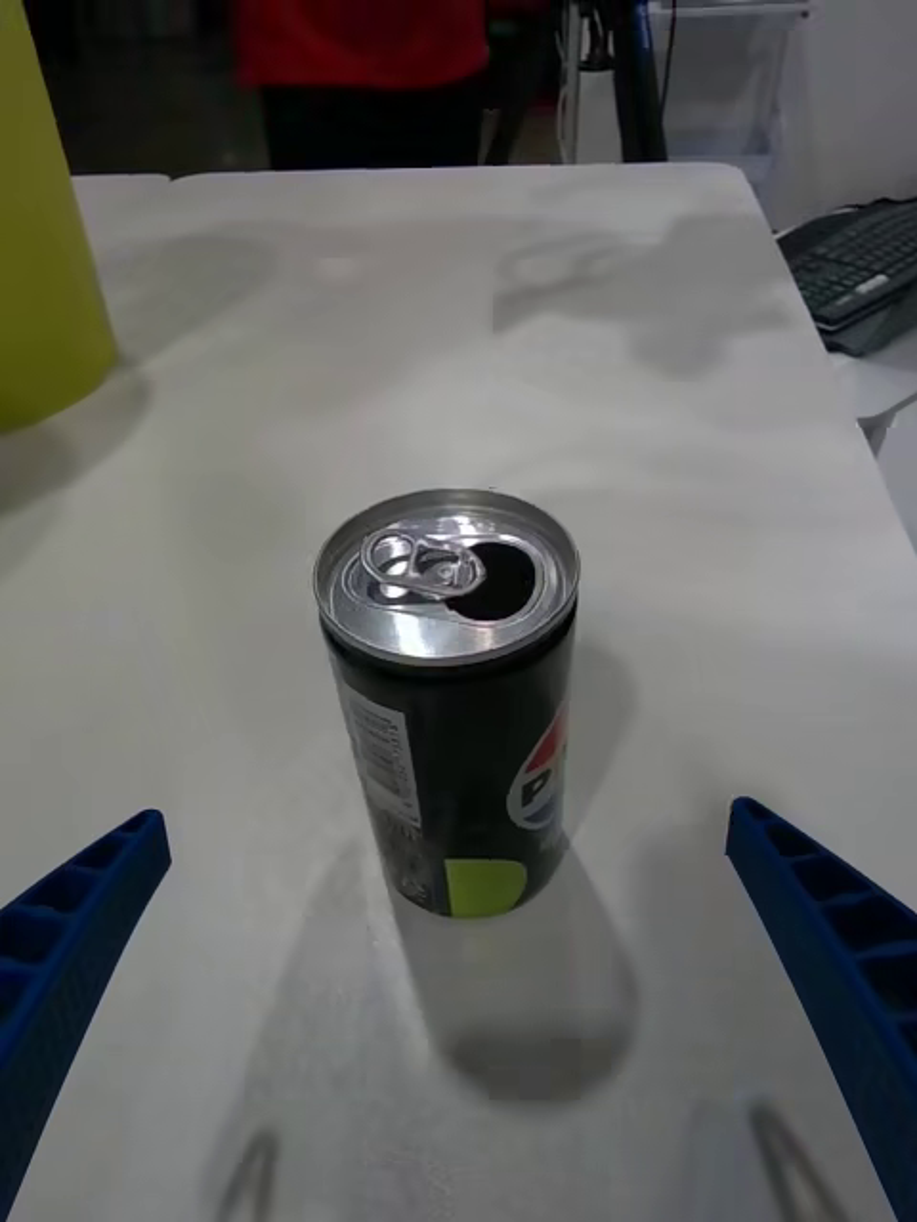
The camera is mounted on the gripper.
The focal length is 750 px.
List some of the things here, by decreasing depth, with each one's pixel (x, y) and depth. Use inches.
black keyboard: [866, 260], 35.3 in
black soda can: [447, 617], 5.5 in

